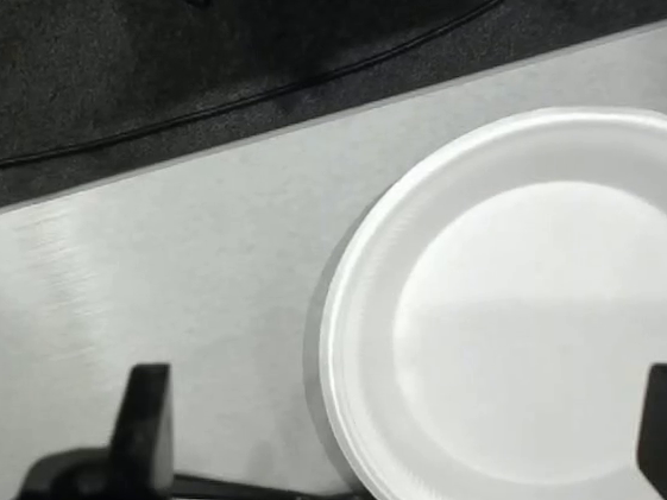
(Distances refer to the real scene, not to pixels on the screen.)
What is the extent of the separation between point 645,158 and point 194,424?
0.820 ft

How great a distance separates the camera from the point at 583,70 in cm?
41.8

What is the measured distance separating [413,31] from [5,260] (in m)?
0.88

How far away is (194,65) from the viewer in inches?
46.62

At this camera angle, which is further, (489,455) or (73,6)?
(73,6)

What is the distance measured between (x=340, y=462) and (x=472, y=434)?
0.07m

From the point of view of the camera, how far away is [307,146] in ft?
1.37

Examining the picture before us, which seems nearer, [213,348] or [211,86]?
[213,348]

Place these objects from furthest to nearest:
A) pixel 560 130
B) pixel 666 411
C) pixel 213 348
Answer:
pixel 213 348 → pixel 560 130 → pixel 666 411

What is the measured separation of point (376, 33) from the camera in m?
1.19

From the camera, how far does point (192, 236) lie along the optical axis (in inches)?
16.57

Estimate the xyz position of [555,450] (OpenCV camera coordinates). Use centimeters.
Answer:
(11.0, 10.1, 45.0)

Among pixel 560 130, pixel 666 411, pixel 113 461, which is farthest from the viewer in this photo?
pixel 560 130

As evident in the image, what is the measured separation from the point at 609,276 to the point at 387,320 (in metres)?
0.11

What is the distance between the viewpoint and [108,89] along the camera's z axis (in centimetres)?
118.0

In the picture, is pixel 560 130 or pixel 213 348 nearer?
pixel 560 130

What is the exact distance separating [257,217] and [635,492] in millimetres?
226

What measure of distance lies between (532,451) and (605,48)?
198 mm

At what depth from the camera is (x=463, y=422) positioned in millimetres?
445

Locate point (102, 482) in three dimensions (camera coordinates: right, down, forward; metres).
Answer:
(-0.030, 0.031, 0.111)

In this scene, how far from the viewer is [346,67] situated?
1197mm

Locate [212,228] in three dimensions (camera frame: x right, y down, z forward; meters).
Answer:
(-0.059, -0.010, 0.421)

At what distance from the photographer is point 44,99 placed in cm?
117.3
